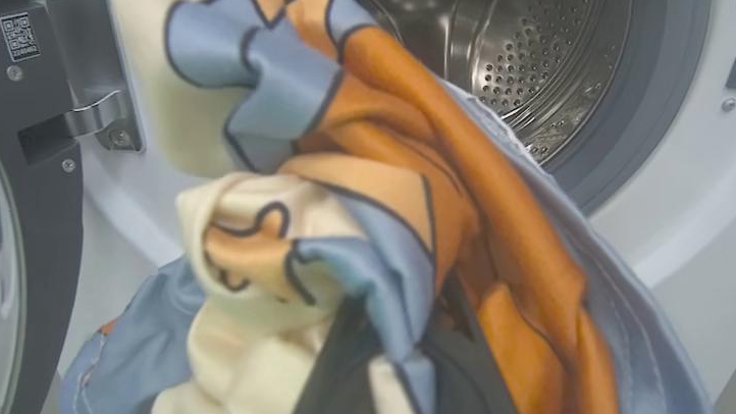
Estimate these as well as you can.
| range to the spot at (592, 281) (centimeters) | 9.3 |
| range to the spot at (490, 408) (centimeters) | 6.4 |
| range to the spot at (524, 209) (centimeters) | 9.1 |
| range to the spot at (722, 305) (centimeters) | 37.0 |
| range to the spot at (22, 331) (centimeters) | 27.4 |
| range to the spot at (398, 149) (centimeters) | 8.7 |
